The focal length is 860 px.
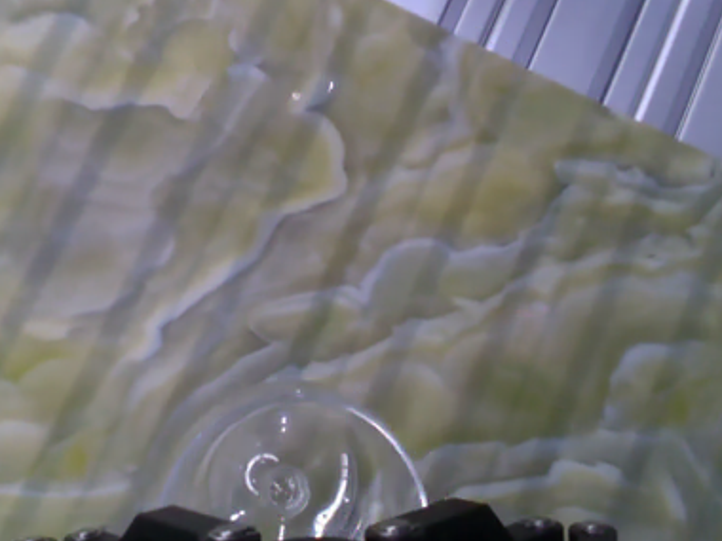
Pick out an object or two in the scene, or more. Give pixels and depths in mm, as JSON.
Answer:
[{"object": "tumbler", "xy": [291, 473], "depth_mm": 373}]

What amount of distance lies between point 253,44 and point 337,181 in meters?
0.075

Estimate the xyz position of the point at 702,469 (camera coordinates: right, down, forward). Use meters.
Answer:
(0.155, 0.091, 0.400)

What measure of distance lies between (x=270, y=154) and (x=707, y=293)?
0.215 meters

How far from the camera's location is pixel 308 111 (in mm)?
397

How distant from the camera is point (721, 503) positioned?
15.70 inches

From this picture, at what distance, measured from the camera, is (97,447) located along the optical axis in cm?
36.6

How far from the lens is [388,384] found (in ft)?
1.262

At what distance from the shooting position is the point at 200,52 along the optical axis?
39.4cm

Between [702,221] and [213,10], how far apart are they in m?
0.251

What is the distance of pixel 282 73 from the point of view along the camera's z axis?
0.398 m

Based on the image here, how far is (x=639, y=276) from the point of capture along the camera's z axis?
0.407 m

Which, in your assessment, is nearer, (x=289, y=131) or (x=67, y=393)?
(x=67, y=393)

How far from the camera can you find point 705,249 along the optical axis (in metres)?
0.414

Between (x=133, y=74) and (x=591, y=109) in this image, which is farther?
(x=591, y=109)

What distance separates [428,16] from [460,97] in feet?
0.141

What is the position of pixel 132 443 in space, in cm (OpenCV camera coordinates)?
(-9.9, 7.5, 36.8)

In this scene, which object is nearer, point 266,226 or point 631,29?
point 266,226
